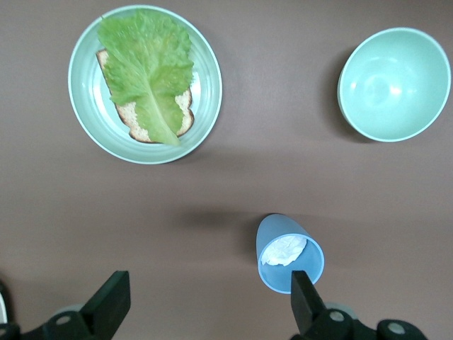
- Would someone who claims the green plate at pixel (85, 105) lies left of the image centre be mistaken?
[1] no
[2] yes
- [1] no
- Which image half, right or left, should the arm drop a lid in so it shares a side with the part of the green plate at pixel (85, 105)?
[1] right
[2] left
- [2] left
